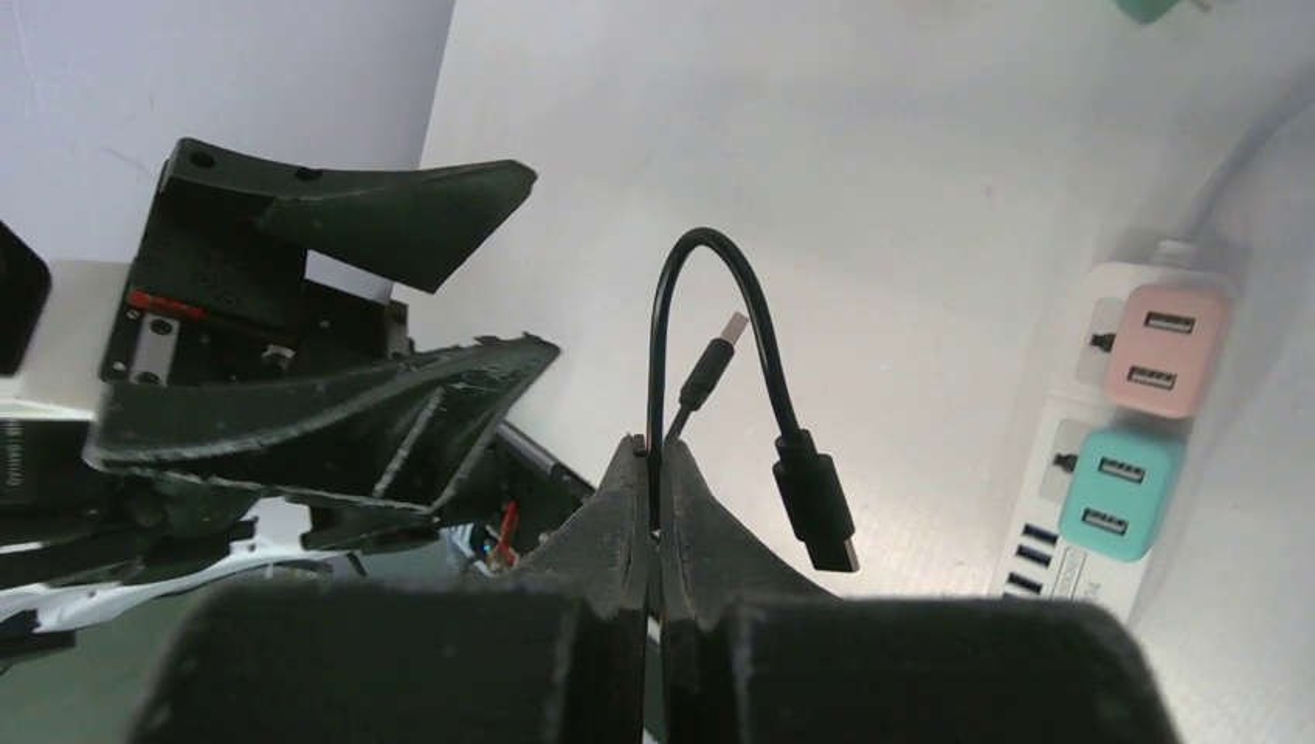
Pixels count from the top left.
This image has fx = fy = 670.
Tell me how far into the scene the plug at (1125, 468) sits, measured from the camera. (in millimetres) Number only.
215
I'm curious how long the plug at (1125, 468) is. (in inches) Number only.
1.6
